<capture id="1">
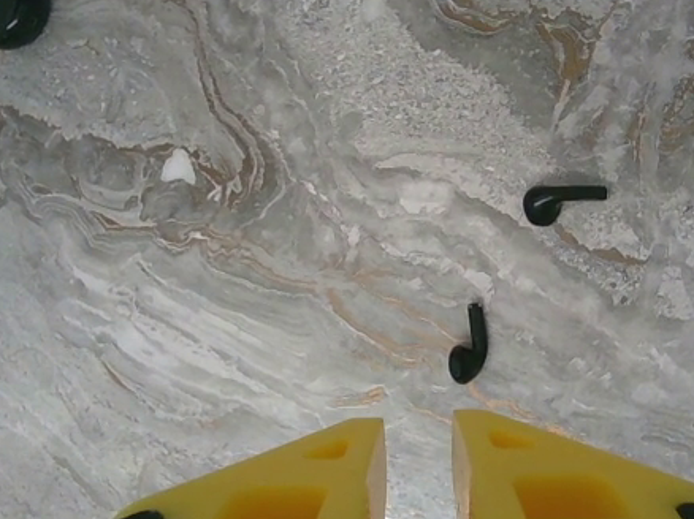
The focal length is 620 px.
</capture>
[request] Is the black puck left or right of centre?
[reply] left
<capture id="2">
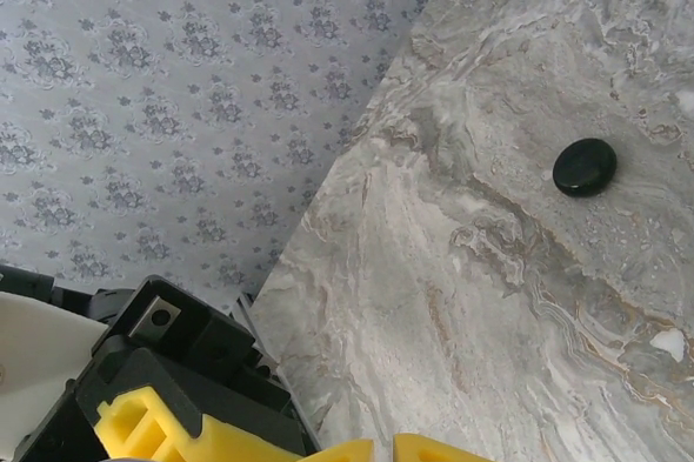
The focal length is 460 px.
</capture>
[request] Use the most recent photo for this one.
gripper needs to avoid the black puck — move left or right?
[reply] left
